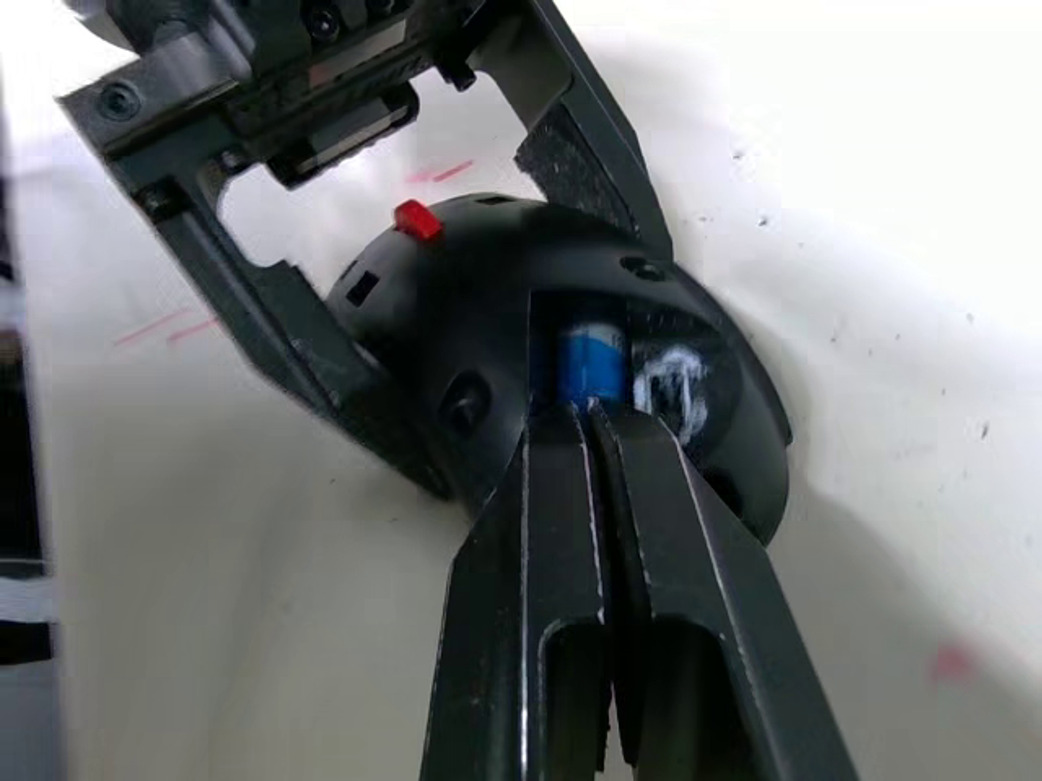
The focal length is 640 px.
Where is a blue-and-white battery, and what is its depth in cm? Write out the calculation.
Pixel: (591, 349)
Endpoints: (559, 364), (624, 364)
Apparent span = 624 - 559 = 65 px
Actual span ≈ 1.1 cm
Distance from the camera = focal length × actual span / apparent span = 640 × 1.1 / 65 = 10.8 cm
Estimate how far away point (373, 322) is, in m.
0.122
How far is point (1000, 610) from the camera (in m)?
0.091
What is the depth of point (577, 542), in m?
0.063
